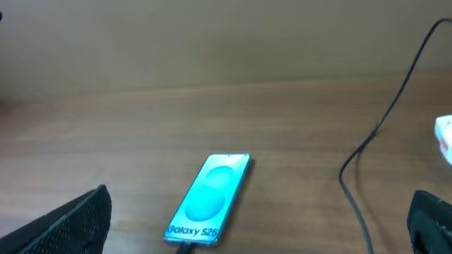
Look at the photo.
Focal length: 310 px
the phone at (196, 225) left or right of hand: left
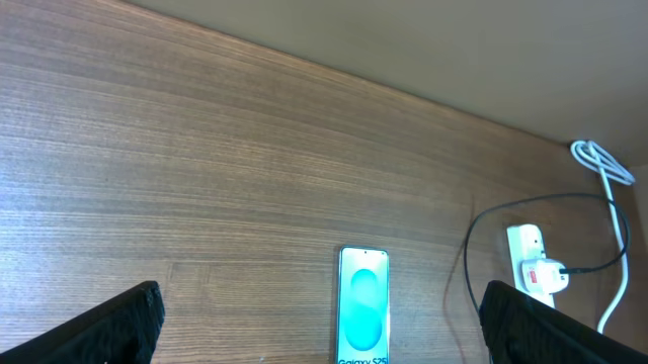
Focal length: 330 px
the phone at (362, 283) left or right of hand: right
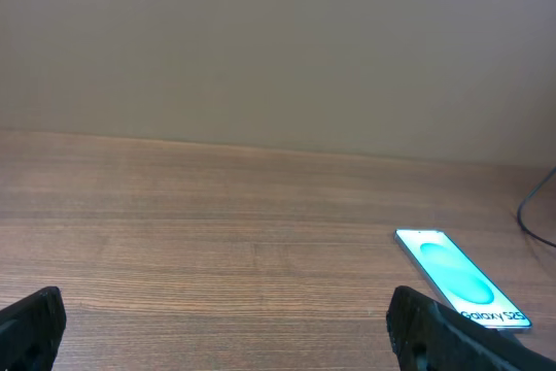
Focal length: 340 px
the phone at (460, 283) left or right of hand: right
